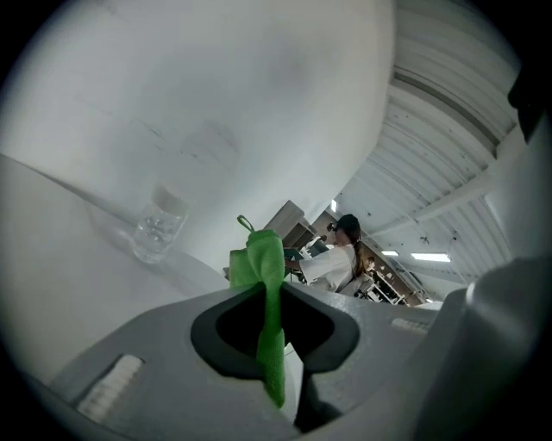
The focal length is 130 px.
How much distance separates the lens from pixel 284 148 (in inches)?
18.57

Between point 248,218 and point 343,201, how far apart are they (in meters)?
4.343

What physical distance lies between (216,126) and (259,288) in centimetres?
35.8

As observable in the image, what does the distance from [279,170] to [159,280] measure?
542 mm

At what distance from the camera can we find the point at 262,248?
4.25 inches

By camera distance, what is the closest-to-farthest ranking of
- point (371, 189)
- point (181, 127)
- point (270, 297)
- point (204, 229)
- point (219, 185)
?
point (270, 297)
point (181, 127)
point (219, 185)
point (204, 229)
point (371, 189)

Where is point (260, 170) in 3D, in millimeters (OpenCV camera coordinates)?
(-44, -177, 473)

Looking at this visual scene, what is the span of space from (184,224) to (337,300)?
46.6 centimetres

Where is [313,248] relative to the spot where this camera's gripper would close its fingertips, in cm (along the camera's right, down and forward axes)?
(103.0, 71.5, 299.9)

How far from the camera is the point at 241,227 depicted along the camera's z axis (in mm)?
644

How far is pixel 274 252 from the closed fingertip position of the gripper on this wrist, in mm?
25

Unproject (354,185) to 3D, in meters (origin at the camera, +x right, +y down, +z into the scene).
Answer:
(1.997, -0.777, 2.772)

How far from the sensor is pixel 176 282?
0.199m

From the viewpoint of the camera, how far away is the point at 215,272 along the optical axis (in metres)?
0.297

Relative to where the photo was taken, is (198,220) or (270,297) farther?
(198,220)

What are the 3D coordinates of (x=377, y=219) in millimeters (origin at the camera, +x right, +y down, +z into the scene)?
(3035, 41, 3146)

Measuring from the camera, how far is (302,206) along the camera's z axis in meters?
1.000

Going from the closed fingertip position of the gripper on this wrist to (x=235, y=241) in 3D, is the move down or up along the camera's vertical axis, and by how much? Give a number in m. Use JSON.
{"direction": "down", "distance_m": 0.076}

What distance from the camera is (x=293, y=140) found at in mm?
472

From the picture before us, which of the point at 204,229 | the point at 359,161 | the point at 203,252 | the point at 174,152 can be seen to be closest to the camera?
the point at 174,152

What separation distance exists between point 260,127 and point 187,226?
1.325 feet

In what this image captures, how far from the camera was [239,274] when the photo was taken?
10.9cm

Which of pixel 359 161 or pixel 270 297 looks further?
pixel 359 161

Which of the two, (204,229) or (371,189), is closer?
(204,229)

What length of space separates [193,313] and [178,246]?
49.0 cm

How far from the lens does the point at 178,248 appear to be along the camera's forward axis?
43.2 centimetres

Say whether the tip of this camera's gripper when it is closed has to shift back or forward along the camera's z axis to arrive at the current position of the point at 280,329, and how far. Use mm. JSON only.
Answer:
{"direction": "back", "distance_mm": 22}
